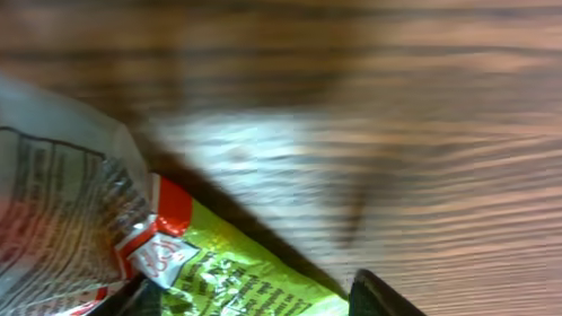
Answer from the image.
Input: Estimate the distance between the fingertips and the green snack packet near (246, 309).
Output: 0.6 inches
